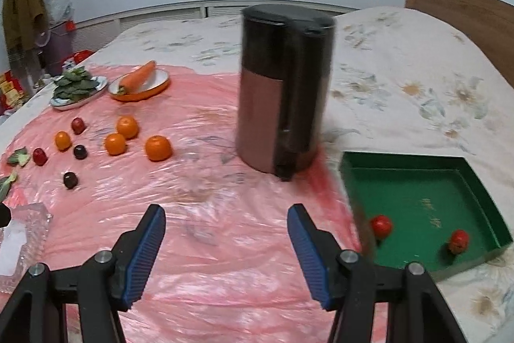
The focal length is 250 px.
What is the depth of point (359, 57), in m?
0.743
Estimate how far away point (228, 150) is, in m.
0.417
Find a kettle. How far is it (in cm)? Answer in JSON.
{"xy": [287, 41], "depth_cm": 25.3}
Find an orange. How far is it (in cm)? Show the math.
Pixel: (159, 149)
Endpoints: (154, 136), (162, 160)
Apparent size = sqrt((162 - 154)^2 + (160 - 136)^2) = 25 px
Real size ≈ 4.1 cm
Distance = focal length * real size / apparent size = 250 * 4.1 / 25 = 41.0 cm
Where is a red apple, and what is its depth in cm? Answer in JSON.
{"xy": [382, 224], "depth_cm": 23.6}
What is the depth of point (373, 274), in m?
0.061
